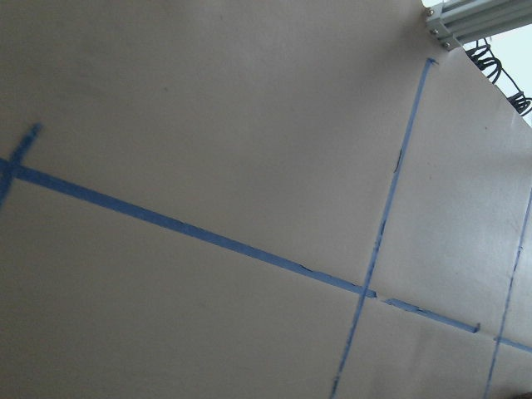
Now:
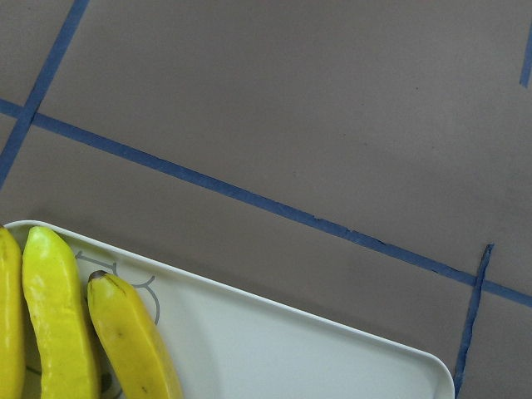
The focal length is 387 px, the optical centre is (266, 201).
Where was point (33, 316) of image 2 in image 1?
out of view
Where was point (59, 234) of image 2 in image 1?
out of view
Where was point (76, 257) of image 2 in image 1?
out of view
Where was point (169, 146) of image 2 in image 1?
out of view
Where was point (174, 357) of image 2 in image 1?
out of view
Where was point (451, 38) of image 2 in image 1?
out of view
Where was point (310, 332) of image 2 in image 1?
out of view
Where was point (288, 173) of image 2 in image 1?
out of view
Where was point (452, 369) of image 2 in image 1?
out of view
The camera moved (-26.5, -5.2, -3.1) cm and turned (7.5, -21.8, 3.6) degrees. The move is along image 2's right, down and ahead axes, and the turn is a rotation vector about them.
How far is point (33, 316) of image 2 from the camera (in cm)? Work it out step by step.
Match in image 1: out of view, so can't triangulate
Depth by eye ≈ 24.4 cm
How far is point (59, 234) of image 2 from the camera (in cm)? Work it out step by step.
Match in image 1: out of view, so can't triangulate
Depth by eye ≈ 27.7 cm
